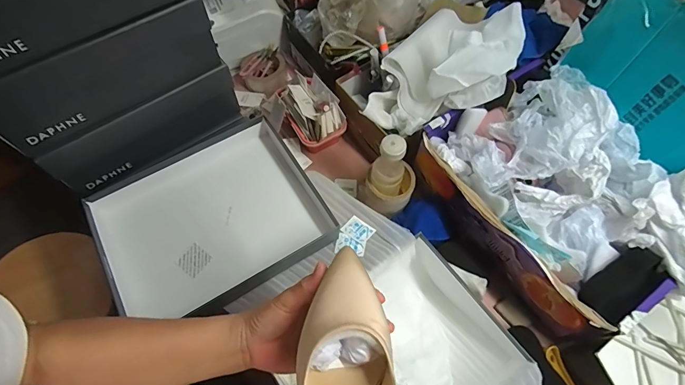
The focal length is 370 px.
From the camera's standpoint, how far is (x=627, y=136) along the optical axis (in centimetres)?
58.6

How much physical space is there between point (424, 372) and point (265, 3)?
781 millimetres

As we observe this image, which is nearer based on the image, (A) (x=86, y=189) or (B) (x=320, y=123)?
(A) (x=86, y=189)

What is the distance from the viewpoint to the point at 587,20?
611 millimetres

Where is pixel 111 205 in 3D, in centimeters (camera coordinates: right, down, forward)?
(-35.6, 2.0, 57.1)

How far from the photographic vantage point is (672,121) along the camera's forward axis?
1.817ft

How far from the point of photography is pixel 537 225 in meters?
0.539

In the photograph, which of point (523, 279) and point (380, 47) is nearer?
point (523, 279)

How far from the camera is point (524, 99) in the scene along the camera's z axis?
26.46 inches

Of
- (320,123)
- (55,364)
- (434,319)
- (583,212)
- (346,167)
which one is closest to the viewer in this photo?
(55,364)

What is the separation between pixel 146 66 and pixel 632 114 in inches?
29.50

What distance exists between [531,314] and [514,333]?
0.193 ft

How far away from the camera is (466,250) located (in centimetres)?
66.8

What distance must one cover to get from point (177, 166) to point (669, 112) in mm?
758

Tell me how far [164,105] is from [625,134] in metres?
0.717

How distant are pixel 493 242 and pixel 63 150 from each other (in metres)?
0.662

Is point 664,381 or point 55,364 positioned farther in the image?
point 664,381

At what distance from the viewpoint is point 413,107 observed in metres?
0.691

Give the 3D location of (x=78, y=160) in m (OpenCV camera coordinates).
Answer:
(-0.388, -0.048, 0.545)

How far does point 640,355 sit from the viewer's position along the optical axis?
0.607 m

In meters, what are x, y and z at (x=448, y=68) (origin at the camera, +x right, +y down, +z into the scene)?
(0.157, -0.184, 0.555)

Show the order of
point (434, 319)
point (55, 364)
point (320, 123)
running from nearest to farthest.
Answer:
point (55, 364), point (434, 319), point (320, 123)

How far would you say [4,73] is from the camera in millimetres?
412
